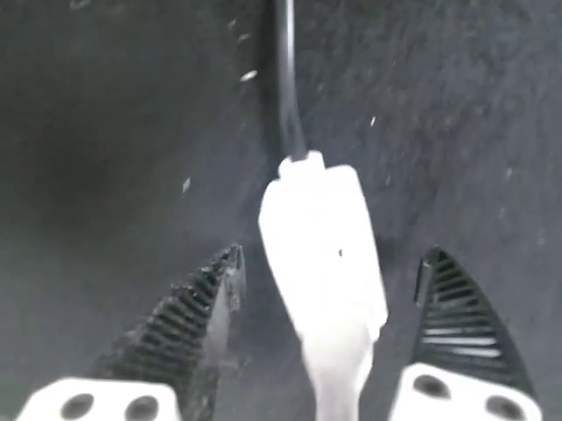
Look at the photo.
the loose plug at x=320, y=228 to the spot at pixel x=113, y=392 dist: 0.07 m
the loose plug at x=320, y=228 distance from viewpoint: 0.12 m
farther object (the spot at pixel x=61, y=358 | the spot at pixel x=379, y=137): The spot at pixel x=61, y=358
spatial distance the spot at pixel x=61, y=358 to the spot at pixel x=334, y=153: 0.13 m
depth at the spot at pixel x=113, y=392: 0.07 m
front-most of the spot at pixel x=358, y=276, the spot at pixel x=47, y=335: The spot at pixel x=358, y=276
